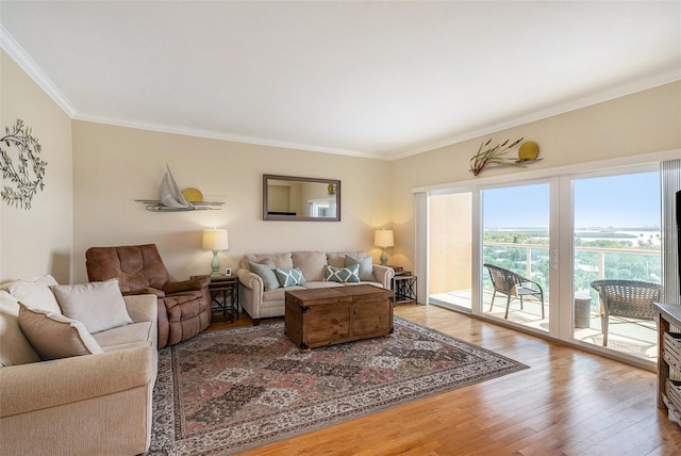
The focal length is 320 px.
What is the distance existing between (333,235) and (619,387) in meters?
4.02

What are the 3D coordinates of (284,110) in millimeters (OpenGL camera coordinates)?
(-646, 1360, -3754)

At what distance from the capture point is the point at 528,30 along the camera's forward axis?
2221mm

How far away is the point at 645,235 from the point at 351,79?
10.1 ft

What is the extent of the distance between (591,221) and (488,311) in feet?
5.68

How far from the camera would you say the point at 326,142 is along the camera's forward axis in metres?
5.14

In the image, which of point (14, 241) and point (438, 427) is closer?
point (438, 427)

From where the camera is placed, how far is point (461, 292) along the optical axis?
5.07 m

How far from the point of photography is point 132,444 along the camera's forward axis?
163 centimetres

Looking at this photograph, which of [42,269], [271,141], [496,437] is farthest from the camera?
[271,141]

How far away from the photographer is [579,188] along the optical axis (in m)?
3.46

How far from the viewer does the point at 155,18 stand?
6.96 feet

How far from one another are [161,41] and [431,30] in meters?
1.94

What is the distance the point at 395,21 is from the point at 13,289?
3.03 meters

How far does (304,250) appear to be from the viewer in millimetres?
5328

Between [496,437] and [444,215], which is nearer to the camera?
[496,437]

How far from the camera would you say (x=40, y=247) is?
3.03 metres

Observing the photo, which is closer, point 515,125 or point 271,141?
point 515,125

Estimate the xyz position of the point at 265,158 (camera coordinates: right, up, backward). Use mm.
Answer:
(-1172, 1089, -5070)

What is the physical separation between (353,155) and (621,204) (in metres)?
3.80

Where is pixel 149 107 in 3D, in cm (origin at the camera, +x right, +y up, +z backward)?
(-217, 137, -368)

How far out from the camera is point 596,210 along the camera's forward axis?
10.9ft

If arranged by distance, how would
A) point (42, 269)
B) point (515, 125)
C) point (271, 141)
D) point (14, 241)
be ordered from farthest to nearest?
1. point (271, 141)
2. point (515, 125)
3. point (42, 269)
4. point (14, 241)
